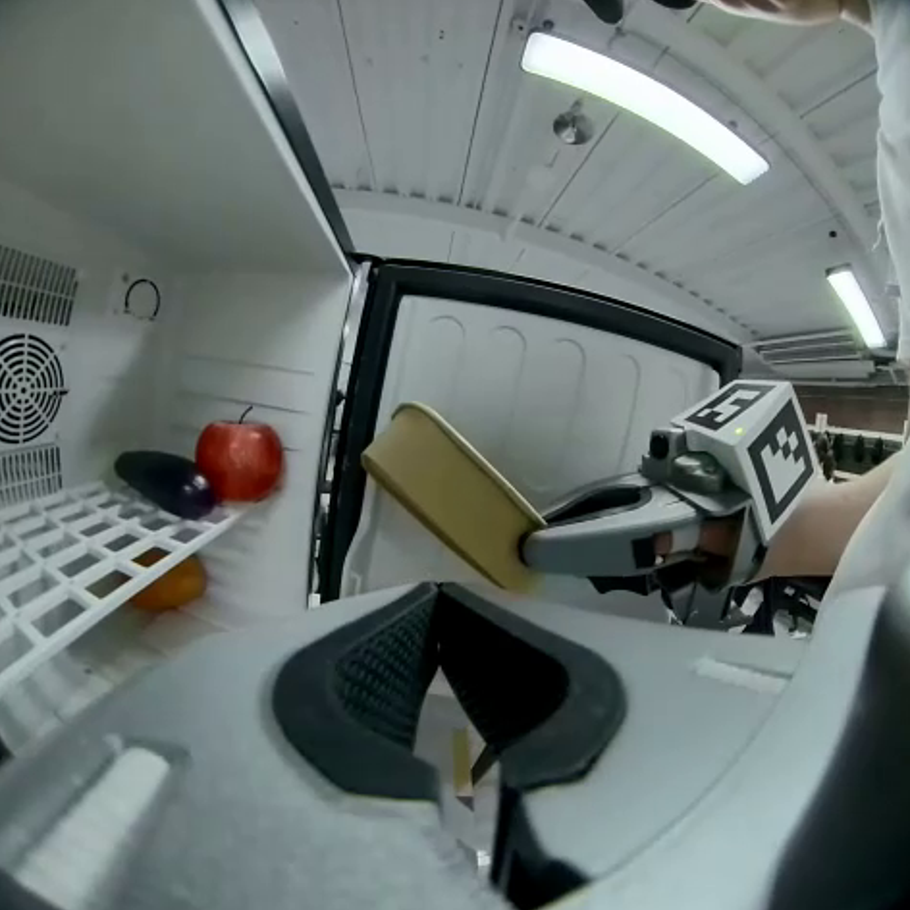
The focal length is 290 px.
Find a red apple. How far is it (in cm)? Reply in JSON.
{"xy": [241, 459], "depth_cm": 21.4}
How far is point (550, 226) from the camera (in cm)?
214.2
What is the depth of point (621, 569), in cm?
14.0
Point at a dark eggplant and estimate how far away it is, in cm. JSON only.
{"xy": [170, 481], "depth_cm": 17.3}
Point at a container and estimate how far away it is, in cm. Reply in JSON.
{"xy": [448, 496], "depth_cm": 17.0}
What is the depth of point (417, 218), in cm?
219.3
